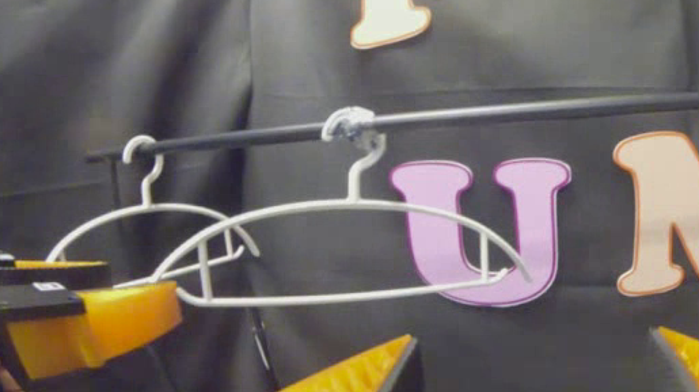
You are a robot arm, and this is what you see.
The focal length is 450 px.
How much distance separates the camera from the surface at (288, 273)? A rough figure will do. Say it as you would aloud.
eighty-six centimetres
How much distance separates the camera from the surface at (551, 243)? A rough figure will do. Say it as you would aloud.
sixty-three centimetres
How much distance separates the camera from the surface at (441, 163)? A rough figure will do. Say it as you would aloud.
seventy-three centimetres
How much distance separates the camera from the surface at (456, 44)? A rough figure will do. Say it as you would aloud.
seventy centimetres
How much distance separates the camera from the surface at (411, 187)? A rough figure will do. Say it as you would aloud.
seventy-six centimetres
